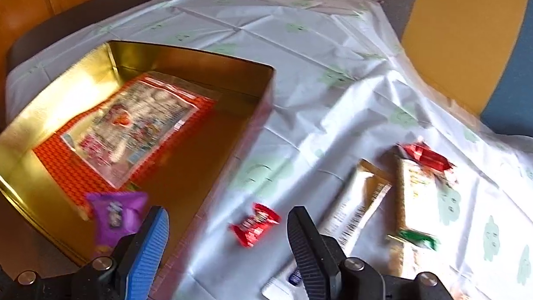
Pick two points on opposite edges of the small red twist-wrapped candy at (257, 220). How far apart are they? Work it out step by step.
Real size: about 4.0 cm
Endpoints: (237, 238), (271, 209)
Size in pixels = sqrt((271 - 237)^2 + (238 - 209)^2) = 45 px
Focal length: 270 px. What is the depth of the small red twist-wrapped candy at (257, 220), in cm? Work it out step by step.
Distance from the camera = focal length * real size / size in pixels = 270 * 4.0 / 45 = 24.0 cm
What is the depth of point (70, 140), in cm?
29.0
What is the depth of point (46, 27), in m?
0.620
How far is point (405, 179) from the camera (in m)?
0.234
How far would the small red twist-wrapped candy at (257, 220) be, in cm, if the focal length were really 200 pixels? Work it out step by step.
Distance from the camera = focal length * real size / size in pixels = 200 * 4.0 / 45 = 17.8 cm
